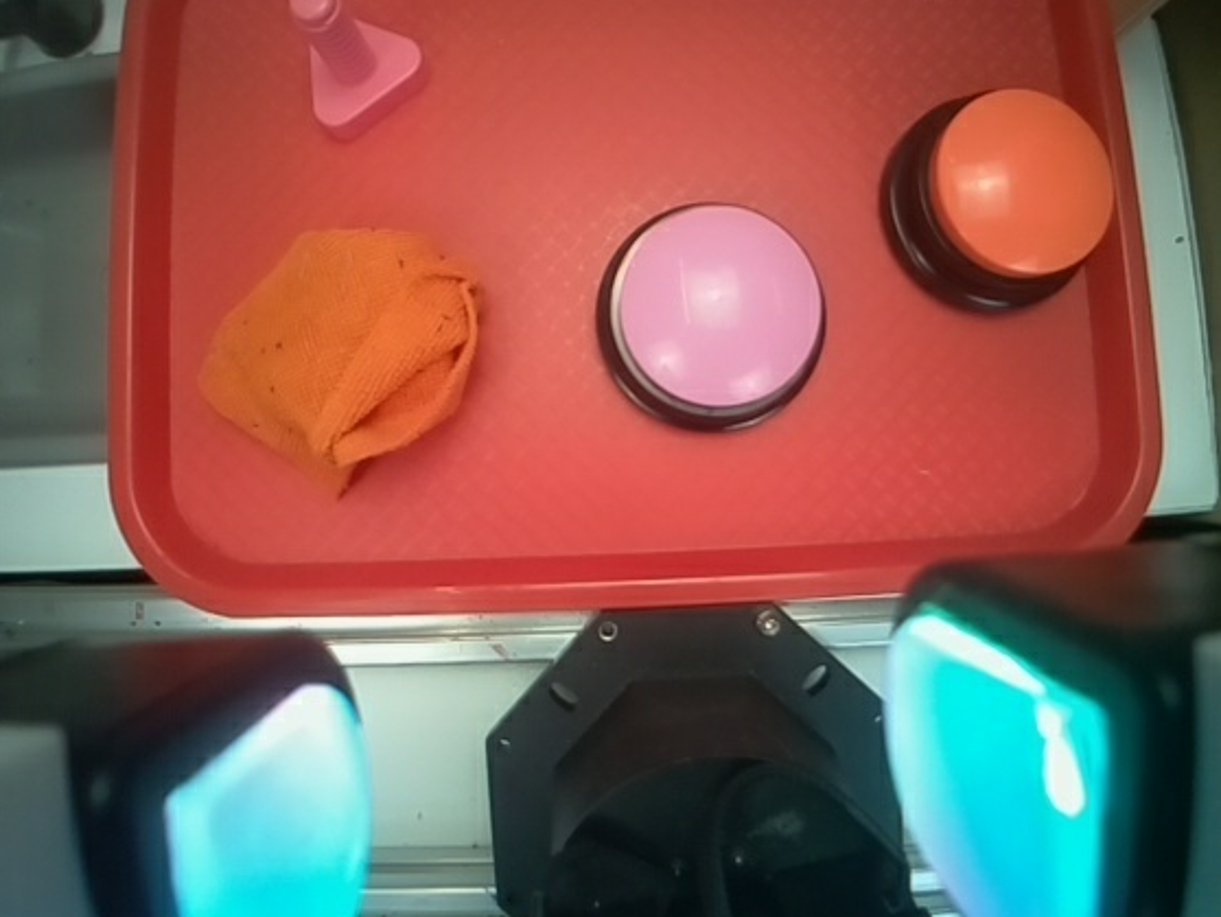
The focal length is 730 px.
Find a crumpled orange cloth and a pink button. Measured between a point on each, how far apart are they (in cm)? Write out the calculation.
Crumpled orange cloth: at (342, 351), depth ~ 25.2 cm
Pink button: at (714, 307), depth ~ 25.5 cm
Gap in the image plane ~ 13.2 cm
Depth gap = 25.5 - 25.2 = 0.3 cm
Distance = sqrt(gap in the image plane**2 + depth gap**2) = sqrt(13.2**2 + 0.3**2) = 13.2 cm
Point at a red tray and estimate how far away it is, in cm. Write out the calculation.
Position in the image: (624, 559)
Edge pixels: (114, 249), (1141, 249)
Span in pixels = 1141 - 114 = 1027 px
Physical span ~ 40.5 cm
Depth = focal length * physical span / span in pixels = 730 * 40.5 / 1027 = 28.8 cm
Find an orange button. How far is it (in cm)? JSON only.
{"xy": [1014, 193], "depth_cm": 25.6}
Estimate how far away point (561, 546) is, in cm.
28.0
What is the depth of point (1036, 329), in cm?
29.0
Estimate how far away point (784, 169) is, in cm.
29.0
